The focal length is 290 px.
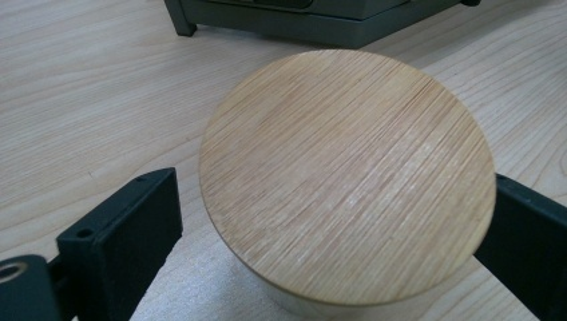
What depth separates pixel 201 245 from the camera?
14.3cm

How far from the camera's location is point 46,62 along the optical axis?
0.218 metres

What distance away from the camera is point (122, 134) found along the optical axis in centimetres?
17.7

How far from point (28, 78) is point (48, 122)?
0.178 feet

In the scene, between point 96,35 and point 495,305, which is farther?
point 96,35

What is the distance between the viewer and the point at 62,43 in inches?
9.01

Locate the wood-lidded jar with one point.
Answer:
(348, 181)

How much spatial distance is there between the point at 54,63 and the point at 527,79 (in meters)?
0.346

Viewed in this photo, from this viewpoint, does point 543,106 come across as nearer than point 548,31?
Yes

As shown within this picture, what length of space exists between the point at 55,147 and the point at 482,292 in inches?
9.56

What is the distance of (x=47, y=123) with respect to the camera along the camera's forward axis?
0.607ft

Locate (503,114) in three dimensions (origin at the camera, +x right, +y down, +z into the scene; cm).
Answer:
(14.2, -3.0, 18.6)

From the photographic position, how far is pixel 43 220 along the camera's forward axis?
151 mm

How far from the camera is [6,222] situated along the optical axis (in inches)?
5.88

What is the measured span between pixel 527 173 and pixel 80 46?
1.048ft

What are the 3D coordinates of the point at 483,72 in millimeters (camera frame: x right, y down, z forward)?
(144, -63, 207)

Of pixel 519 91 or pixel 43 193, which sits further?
pixel 519 91

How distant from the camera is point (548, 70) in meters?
0.209
